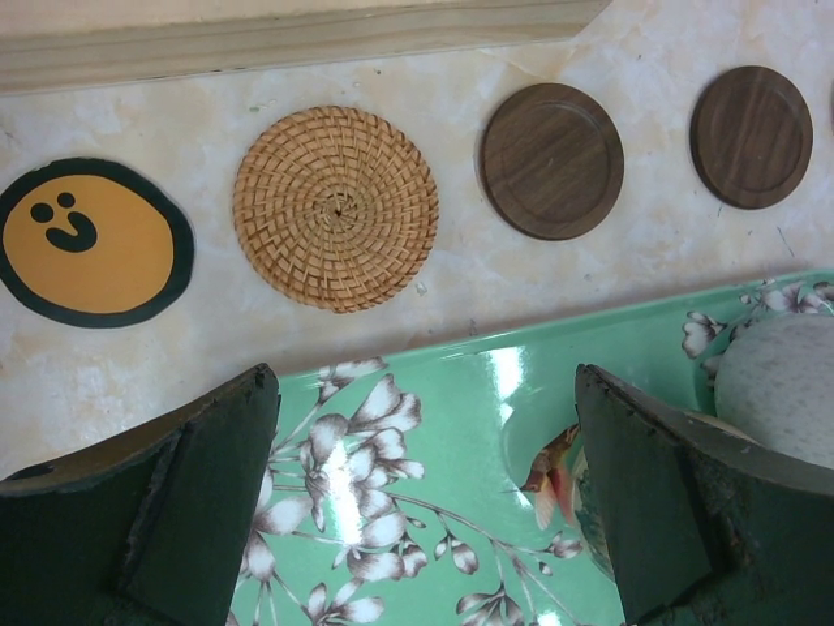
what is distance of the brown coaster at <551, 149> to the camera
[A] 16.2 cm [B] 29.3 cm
B
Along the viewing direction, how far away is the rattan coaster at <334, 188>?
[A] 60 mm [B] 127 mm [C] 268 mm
C
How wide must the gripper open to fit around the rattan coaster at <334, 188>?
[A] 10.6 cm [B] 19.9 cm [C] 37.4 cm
A
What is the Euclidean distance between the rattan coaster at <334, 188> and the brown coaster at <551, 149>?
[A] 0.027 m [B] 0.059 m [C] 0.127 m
C
